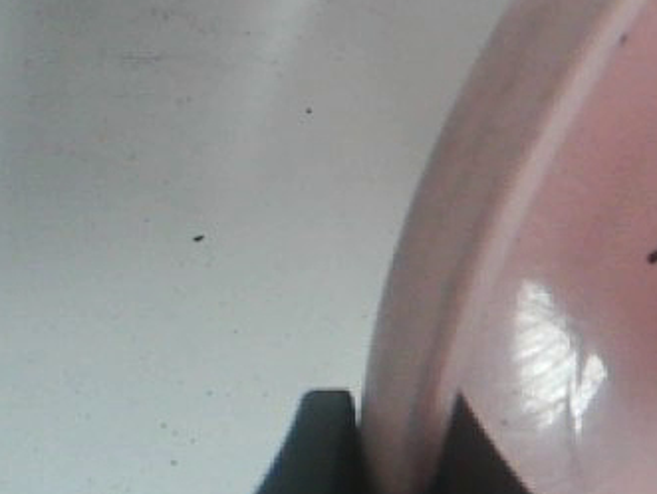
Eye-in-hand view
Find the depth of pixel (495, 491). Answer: 93 millimeters
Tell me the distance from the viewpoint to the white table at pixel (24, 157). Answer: 171 millimeters
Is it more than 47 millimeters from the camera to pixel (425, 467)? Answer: Yes
